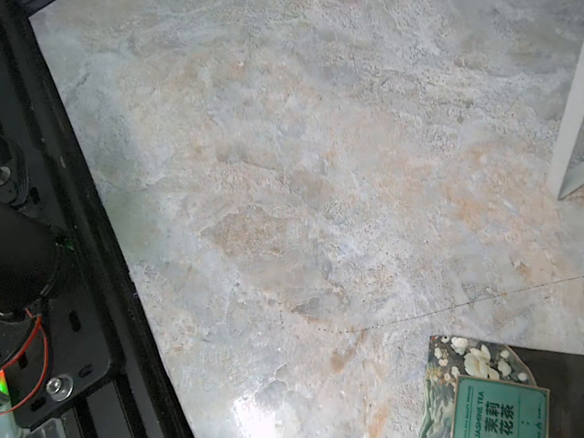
(1) Find the distance between the point at (234, 360) and the camera. (in inches)
Solution: 10.9
(2) How far do you reckon the point at (560, 154) is from the point at (60, 82) (inches)?
Solution: 15.6
(3) What's the distance to the point at (485, 178) from the camera position (inches)?
Solution: 10.6
